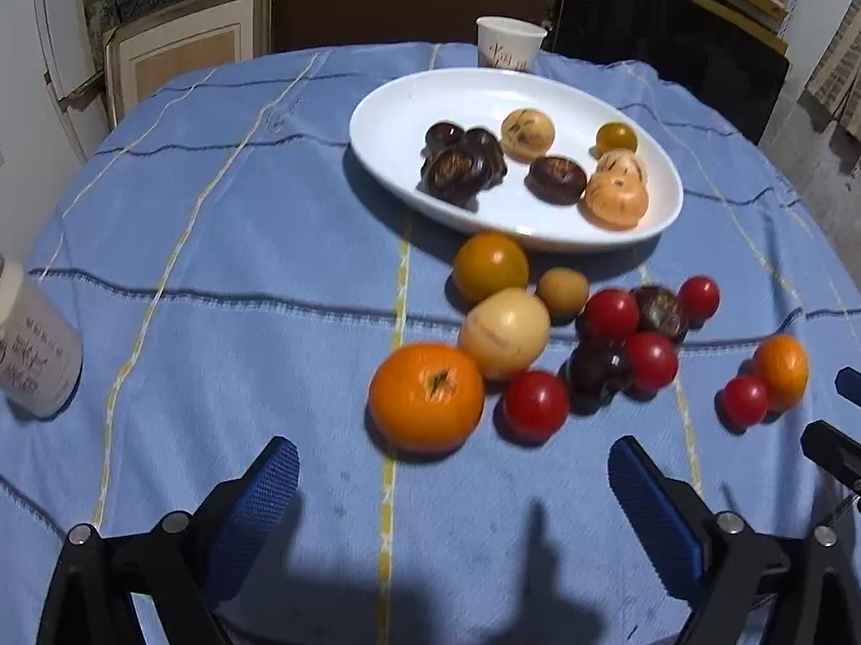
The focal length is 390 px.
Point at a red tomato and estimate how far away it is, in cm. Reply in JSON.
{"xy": [537, 401], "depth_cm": 15.5}
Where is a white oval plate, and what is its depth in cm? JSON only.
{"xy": [393, 118], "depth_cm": 28.1}
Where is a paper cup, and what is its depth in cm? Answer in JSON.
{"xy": [509, 43], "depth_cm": 29.8}
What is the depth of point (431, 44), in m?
0.426
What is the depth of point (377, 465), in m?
0.158
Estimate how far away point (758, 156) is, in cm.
37.5
